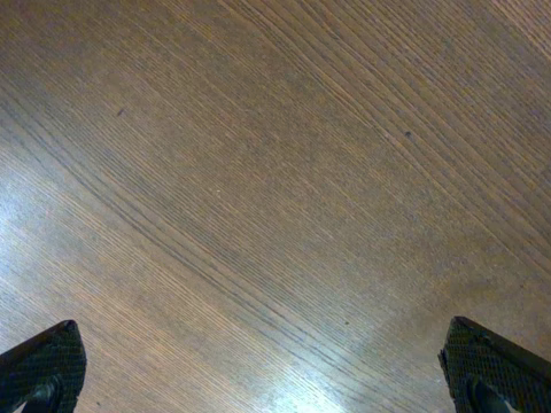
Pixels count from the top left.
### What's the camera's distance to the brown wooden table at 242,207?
26.9 cm

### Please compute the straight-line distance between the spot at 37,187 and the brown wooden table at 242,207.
15.5 cm

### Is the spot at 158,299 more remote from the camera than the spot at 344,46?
yes

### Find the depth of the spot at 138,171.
26.6 cm

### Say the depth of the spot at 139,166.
26.5 cm

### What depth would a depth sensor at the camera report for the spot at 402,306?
28.2 cm

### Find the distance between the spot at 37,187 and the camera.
27.2 cm

